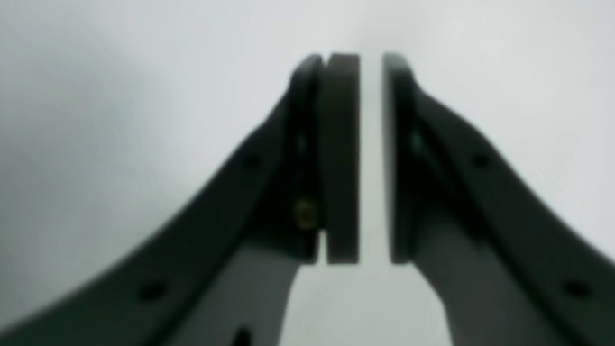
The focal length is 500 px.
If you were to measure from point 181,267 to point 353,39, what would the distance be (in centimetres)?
24.7

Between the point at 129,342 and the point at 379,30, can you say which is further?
the point at 379,30

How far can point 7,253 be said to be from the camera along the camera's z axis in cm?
22.9

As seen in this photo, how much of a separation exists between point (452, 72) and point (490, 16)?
5.5 centimetres

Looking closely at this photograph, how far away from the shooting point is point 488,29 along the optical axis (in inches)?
12.02

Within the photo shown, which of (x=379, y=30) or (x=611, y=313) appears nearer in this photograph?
(x=611, y=313)

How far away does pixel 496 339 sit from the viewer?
6.9 cm

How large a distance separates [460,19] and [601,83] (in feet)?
0.340

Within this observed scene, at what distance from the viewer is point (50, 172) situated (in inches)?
9.50

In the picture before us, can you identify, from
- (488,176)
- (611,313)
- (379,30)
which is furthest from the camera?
(379,30)

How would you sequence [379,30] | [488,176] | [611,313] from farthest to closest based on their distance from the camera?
[379,30] > [488,176] > [611,313]

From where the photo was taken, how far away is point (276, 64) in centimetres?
27.8

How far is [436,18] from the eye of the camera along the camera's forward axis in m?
0.304

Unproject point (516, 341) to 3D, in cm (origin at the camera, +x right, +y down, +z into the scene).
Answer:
(2.7, 2.1, 6.3)

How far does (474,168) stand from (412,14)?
0.249 meters

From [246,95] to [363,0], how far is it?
0.100 metres

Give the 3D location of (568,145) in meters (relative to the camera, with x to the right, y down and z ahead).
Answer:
(0.159, -0.016, 0.285)

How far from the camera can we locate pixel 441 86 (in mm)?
289

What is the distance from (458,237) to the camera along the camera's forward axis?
7.9 cm

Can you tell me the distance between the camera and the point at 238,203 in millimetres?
77

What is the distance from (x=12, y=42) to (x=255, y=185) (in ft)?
0.764

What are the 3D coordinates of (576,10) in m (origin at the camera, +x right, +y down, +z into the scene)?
(0.190, -0.114, 0.319)
